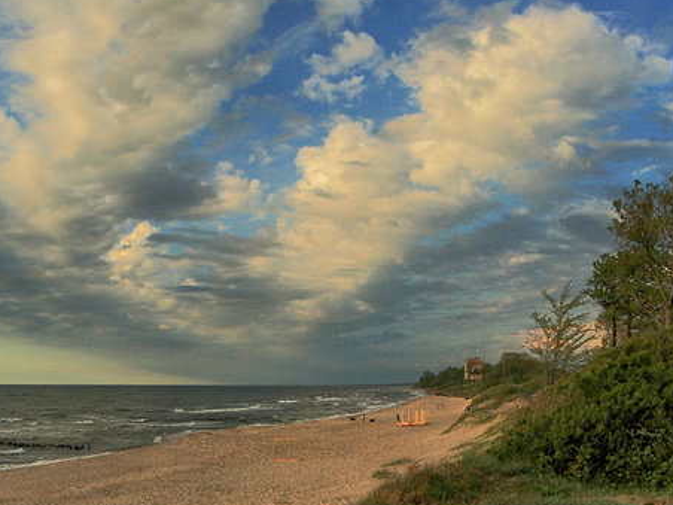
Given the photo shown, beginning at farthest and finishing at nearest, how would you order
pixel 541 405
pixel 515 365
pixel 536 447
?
pixel 515 365, pixel 541 405, pixel 536 447

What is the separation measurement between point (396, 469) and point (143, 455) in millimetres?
19479

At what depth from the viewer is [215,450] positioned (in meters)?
39.3

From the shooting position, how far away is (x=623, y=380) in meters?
14.7

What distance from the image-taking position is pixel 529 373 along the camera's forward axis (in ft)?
206

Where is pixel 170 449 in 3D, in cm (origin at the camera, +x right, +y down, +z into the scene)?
(-948, 1113, 4122)

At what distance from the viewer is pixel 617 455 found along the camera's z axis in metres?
12.9

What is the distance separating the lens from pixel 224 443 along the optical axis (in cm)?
4373

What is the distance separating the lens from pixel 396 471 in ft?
74.4

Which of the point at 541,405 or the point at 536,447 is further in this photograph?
the point at 541,405

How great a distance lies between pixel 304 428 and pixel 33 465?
83.9 feet

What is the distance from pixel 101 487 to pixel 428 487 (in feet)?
63.2

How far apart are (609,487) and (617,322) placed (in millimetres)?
26863

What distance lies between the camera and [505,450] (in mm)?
13912

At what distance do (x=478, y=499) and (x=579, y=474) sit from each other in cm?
369

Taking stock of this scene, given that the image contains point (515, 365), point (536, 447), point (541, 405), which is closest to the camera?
point (536, 447)

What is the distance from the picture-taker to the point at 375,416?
2834 inches

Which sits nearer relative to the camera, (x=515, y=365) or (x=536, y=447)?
(x=536, y=447)

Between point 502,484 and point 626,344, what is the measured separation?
25.3ft

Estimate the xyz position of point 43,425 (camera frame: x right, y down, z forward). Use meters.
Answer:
(-25.91, 15.37, 63.21)

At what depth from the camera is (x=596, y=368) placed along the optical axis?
15340mm

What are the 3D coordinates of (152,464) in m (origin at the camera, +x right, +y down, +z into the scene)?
(-8.61, 9.84, 33.78)
